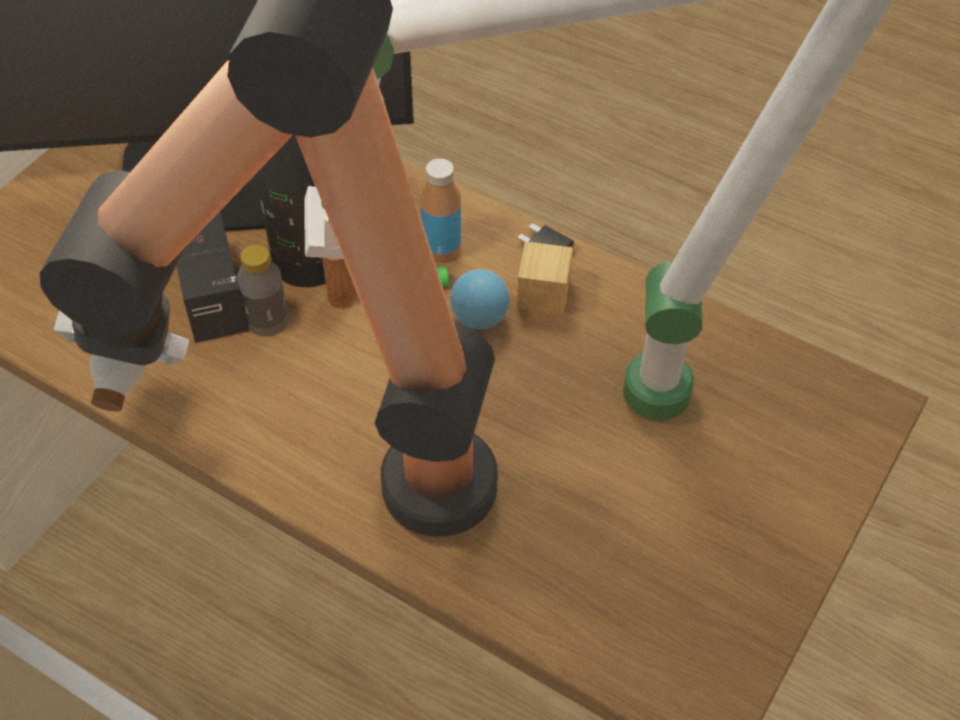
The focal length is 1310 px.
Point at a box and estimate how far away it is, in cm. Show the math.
Location: (211, 285)
Opposite edges: (180, 283), (234, 271)
Size in the image = √((234 − 180)² + (283 − 271)²) = 55 px
Real size ≈ 5.9 cm
Depth = focal length × real size ÷ size in the image = 1310 × 5.9 ÷ 55 = 140.5 cm
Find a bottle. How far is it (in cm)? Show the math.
Location: (262, 292)
Opposite edges: (240, 294), (282, 286)
Size in the image = √((282 − 240)² + (294 − 286)²) = 43 px
Real size ≈ 4.6 cm
Depth = focal length × real size ÷ size in the image = 1310 × 4.6 ÷ 43 = 140.1 cm
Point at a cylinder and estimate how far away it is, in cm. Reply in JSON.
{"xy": [338, 283], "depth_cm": 146.8}
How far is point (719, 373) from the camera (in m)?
1.449
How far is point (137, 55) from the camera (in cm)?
145.5
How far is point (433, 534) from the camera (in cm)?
131.4
